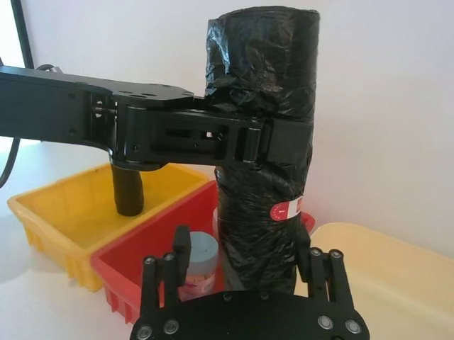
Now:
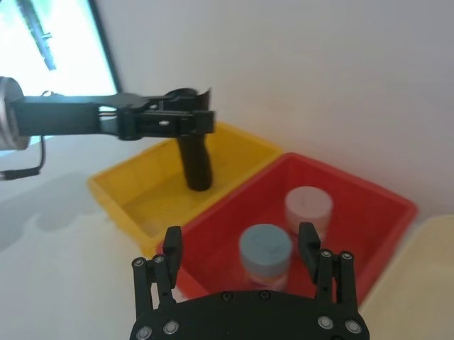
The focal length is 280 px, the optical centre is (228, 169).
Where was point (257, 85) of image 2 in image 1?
hidden
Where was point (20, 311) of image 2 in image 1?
out of view
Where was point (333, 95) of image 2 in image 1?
hidden
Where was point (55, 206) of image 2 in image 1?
out of view
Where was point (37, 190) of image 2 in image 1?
out of view
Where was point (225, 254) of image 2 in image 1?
hidden
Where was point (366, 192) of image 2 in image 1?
hidden
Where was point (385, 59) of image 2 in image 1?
hidden
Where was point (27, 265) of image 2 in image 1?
out of view
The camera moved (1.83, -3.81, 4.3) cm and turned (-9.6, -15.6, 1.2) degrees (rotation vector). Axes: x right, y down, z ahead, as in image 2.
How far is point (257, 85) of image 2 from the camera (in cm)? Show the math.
Same point in image 1: hidden, so can't triangulate
Depth ~ 48.1 cm
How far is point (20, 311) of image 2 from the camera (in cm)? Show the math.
Same point in image 1: out of view, so can't triangulate
Depth ~ 33.7 cm
